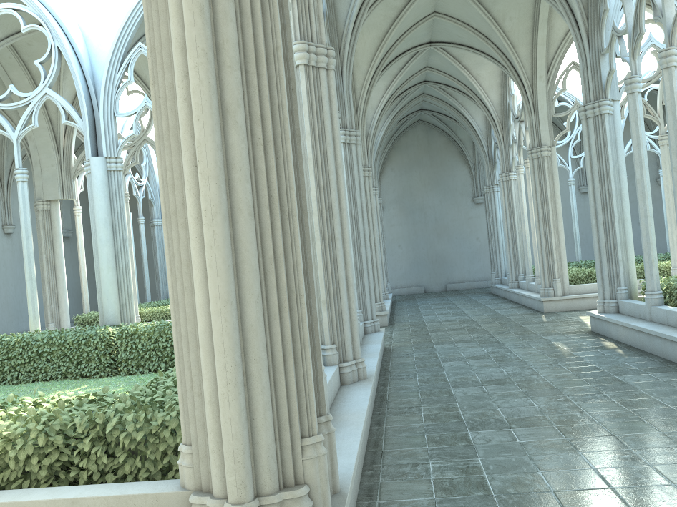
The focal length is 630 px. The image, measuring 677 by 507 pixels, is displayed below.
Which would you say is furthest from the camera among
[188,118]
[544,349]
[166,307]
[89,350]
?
[166,307]

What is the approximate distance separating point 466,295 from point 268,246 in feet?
71.5

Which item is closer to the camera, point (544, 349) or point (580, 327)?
point (544, 349)

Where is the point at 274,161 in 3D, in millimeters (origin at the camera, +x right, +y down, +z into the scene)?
(-319, -456, 3166)

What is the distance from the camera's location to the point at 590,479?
4.39m

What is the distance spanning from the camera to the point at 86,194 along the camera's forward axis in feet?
92.0

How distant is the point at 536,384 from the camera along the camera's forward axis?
7579 mm

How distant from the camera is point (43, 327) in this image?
23.7 m

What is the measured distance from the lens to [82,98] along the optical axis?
12.0m

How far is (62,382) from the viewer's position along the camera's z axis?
35.4ft

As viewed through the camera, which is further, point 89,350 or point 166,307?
point 166,307

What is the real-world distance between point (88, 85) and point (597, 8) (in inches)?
370

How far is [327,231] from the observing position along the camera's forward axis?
687 centimetres

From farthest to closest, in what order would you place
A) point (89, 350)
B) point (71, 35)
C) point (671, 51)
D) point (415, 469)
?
point (71, 35)
point (89, 350)
point (671, 51)
point (415, 469)

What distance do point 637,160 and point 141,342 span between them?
28.1 feet

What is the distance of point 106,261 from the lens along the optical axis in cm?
1181

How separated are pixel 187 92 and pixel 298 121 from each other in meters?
0.76

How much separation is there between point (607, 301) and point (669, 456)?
682 cm

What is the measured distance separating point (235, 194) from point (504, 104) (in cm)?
1834

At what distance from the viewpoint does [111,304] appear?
11.8 metres

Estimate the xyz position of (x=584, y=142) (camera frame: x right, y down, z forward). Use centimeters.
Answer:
(438, -198, 1130)

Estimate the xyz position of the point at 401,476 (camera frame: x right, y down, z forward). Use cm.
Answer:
(48, 170, 481)
